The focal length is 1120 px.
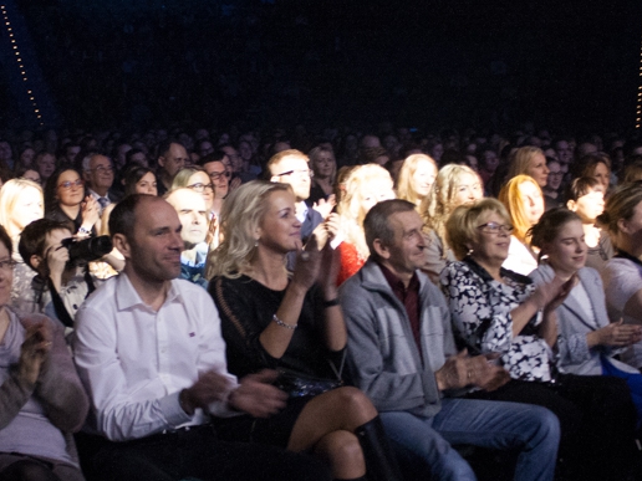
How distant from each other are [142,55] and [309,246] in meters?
16.1

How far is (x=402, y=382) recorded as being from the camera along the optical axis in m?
3.49

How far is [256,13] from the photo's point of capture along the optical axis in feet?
67.6

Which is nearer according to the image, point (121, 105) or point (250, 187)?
point (250, 187)

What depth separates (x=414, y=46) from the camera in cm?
2117

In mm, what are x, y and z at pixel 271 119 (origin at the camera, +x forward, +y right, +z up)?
(18837, -830, 1995)

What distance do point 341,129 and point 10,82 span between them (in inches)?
258

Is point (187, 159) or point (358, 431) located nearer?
point (358, 431)

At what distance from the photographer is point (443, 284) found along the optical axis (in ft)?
12.9

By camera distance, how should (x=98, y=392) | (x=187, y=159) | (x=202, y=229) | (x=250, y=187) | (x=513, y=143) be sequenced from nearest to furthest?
(x=98, y=392)
(x=250, y=187)
(x=202, y=229)
(x=187, y=159)
(x=513, y=143)

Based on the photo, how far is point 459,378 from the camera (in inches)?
137

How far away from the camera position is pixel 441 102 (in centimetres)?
2014

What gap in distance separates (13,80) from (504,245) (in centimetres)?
1627

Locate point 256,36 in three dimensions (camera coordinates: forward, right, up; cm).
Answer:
(2000, -114, 357)

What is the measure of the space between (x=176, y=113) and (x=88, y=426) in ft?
48.9

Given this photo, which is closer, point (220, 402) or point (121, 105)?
point (220, 402)

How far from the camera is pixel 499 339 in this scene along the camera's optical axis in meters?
3.81

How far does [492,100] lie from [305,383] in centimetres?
1724

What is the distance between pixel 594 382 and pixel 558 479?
44 cm

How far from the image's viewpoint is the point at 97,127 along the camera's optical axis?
55.8 ft

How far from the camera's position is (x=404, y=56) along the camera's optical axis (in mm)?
20992

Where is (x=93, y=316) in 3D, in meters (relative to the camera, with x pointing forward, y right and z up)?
(3.10, -0.64, -0.21)

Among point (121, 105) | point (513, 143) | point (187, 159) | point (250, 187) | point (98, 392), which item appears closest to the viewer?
point (98, 392)
